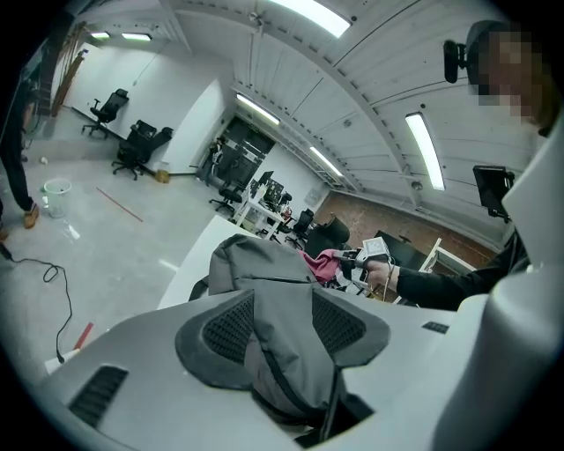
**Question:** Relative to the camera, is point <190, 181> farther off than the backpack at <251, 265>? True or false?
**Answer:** true

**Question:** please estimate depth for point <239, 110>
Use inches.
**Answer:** 142.5 in

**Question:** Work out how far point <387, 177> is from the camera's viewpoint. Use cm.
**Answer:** 274.6 cm

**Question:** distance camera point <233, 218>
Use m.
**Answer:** 2.836 m

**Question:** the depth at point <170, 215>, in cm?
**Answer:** 161.7 cm

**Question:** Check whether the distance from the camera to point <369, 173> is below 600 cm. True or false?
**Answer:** true

